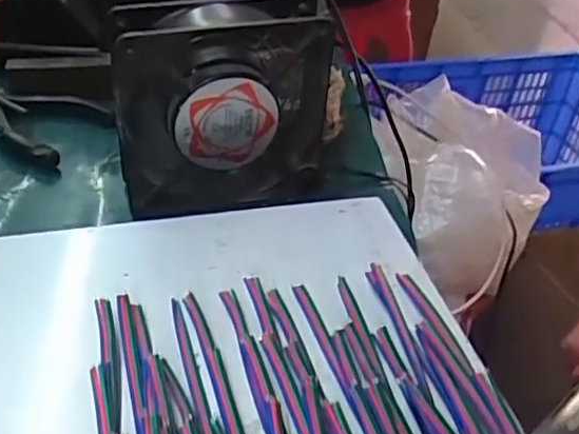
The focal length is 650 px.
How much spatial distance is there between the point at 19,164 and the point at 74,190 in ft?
0.14

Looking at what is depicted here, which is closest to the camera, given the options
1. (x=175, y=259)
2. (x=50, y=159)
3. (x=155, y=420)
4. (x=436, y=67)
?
(x=155, y=420)

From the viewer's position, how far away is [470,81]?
1.43 metres

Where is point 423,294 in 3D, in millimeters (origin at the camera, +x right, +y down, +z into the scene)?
(63, 36, 317)

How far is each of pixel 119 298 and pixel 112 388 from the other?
0.141 feet

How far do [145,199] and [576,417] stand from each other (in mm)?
265

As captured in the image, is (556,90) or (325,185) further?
(556,90)

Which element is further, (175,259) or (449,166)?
(449,166)

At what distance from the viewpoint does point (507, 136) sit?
85.0cm

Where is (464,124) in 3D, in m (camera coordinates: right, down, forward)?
(0.209, -0.112, 0.803)

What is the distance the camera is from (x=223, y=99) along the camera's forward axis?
0.36m

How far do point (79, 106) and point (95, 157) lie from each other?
53mm

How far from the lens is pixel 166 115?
1.233 feet

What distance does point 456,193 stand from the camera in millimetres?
689

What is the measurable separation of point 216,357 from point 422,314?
9.7cm

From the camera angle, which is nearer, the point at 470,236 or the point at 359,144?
the point at 359,144

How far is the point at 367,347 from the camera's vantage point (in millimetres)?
278

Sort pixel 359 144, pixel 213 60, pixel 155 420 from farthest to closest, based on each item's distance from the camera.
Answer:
pixel 359 144
pixel 213 60
pixel 155 420

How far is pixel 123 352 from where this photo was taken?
265mm

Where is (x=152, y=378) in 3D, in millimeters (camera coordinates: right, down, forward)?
(-55, 64, 258)

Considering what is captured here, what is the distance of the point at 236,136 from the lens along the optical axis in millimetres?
381

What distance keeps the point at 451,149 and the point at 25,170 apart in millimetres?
456

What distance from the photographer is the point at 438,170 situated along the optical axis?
27.53 inches
